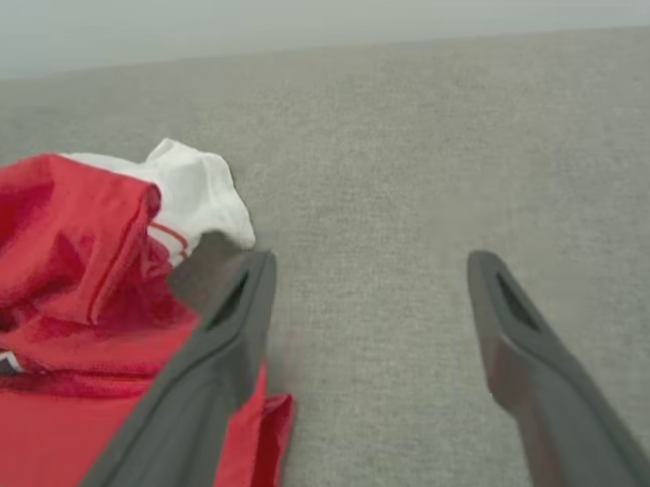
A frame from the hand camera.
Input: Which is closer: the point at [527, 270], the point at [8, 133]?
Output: The point at [527, 270]
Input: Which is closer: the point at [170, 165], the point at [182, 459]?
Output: The point at [182, 459]
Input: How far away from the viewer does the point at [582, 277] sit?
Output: ~22.4 centimeters
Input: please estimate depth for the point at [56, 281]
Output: ~20.7 centimeters
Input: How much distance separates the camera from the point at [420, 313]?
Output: ~22.8 centimeters
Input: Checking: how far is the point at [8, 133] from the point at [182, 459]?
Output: ~45.5 centimeters
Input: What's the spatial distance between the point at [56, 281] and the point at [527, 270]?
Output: ~21.1 centimeters
